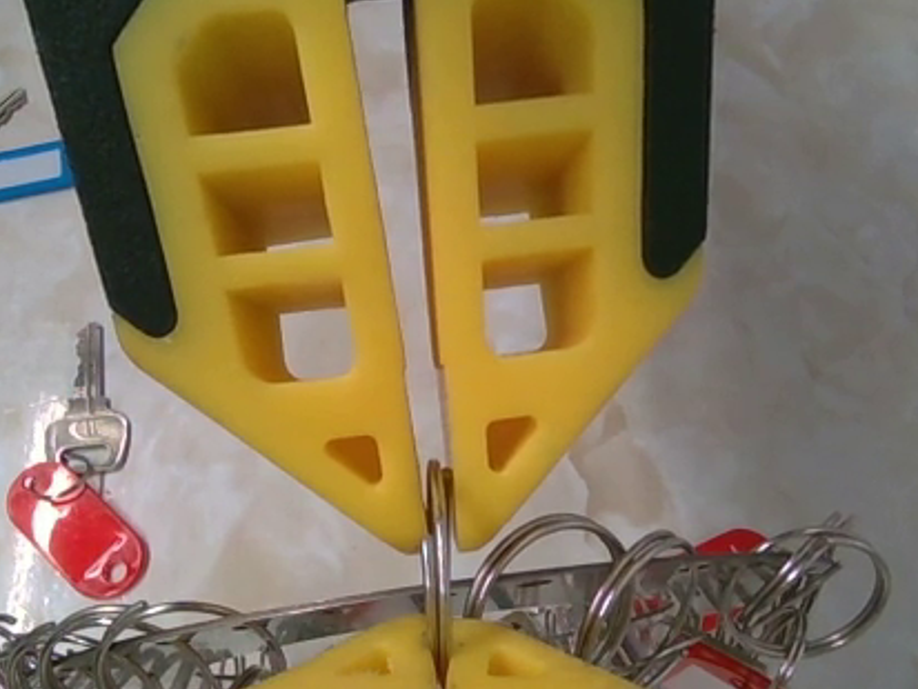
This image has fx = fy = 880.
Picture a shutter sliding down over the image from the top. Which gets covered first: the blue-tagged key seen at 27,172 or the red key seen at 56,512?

the blue-tagged key

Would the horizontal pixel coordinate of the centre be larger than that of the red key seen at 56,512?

yes

